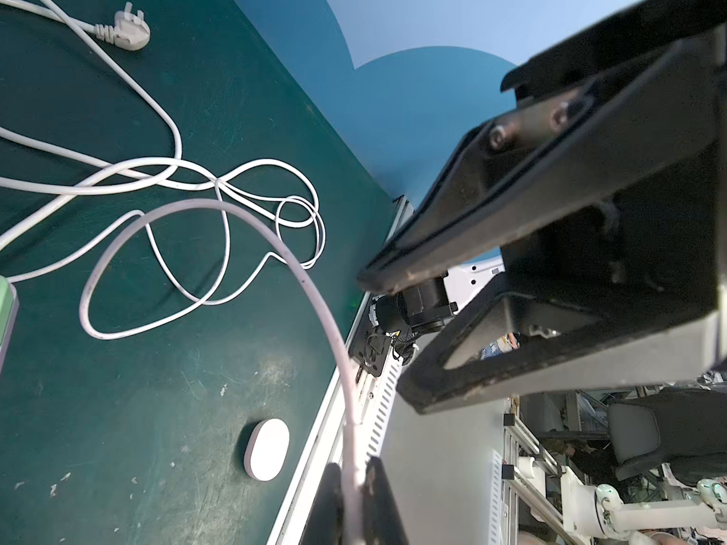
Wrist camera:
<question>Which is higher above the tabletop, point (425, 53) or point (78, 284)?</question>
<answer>point (425, 53)</answer>
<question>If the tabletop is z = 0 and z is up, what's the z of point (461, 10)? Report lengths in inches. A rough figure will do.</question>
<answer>10</answer>
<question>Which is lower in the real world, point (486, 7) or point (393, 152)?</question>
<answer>point (393, 152)</answer>
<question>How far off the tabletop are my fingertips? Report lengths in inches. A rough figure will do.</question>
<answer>11</answer>
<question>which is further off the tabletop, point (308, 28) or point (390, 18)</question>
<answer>point (390, 18)</answer>
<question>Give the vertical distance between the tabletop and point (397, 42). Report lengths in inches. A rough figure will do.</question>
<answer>6</answer>
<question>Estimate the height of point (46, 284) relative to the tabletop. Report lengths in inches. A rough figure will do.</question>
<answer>0</answer>
